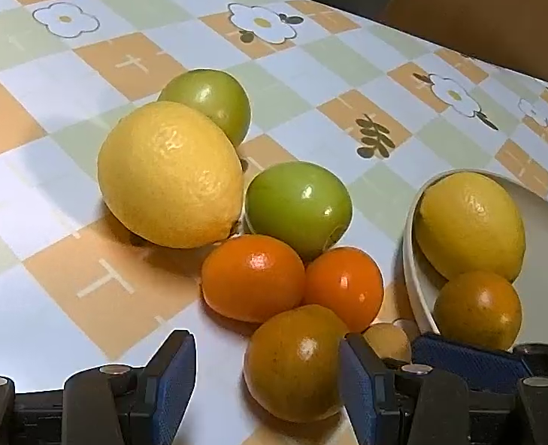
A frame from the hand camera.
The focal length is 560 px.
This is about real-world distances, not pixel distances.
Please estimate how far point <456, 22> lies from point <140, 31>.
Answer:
approximately 469 millimeters
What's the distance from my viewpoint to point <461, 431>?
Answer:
approximately 81 millimeters
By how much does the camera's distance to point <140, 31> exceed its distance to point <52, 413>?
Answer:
approximately 248 millimeters
